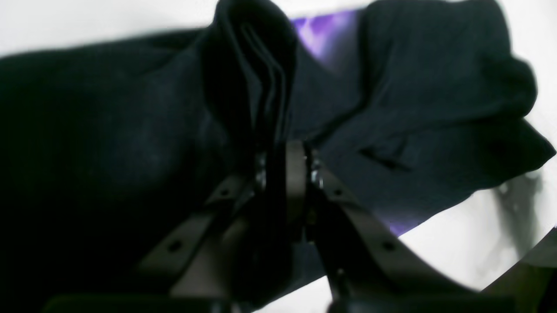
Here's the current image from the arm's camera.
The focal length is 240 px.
### What's the straight distance from the spot at pixel (12, 149) over to the spot at pixel (95, 68)? In metres, please. Tell me briefly.
distance from the spot at pixel (12, 149) to the spot at pixel (95, 68) is roughly 0.051m

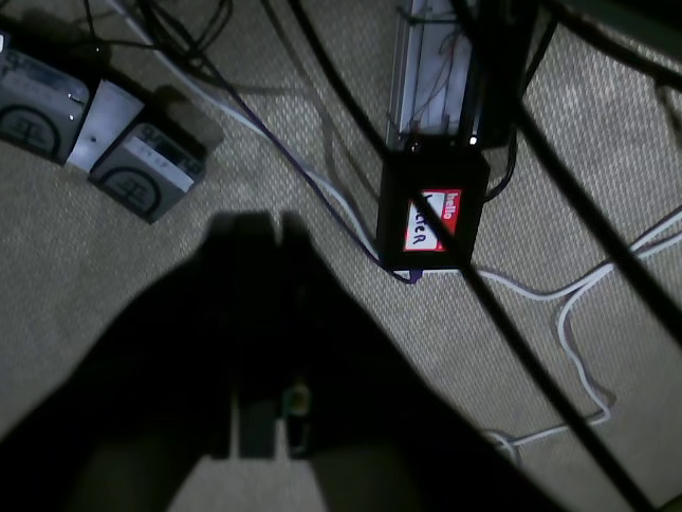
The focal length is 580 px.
### What's the straight distance from the spot at pixel (180, 123) over to the spot at pixel (62, 217)? In metres, please. Tell me briefly.
distance from the spot at pixel (180, 123) to the spot at pixel (62, 217) is roughly 0.196m

